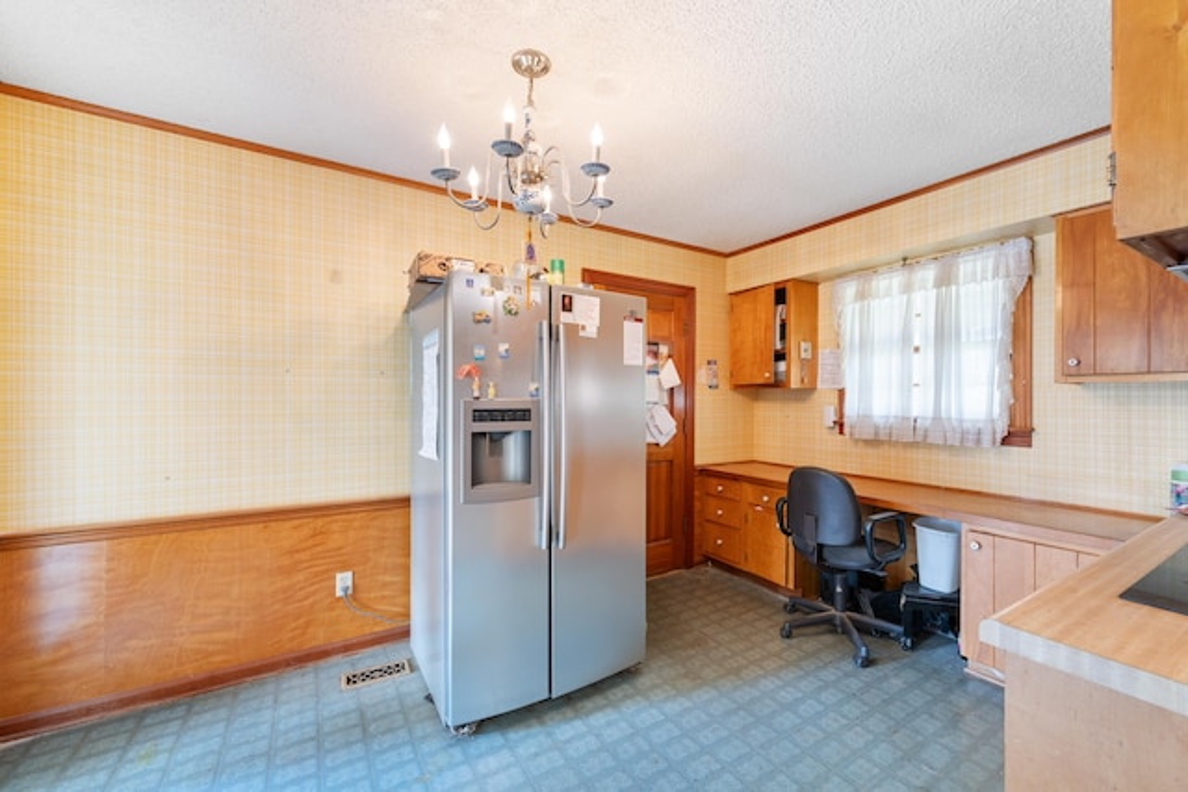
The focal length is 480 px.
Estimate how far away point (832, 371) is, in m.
3.605
